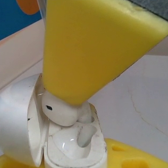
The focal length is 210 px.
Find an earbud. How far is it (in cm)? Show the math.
Pixel: (60, 109)
Endpoints: (41, 104), (81, 115)
Span in the image = √((81 - 41)² + (115 - 104)²) = 41 px
True span ≈ 1.5 cm
Distance = focal length × true span / span in the image = 210 × 1.5 / 41 = 7.7 cm
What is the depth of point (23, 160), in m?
0.062
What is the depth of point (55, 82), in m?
0.067
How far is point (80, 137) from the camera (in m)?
0.070
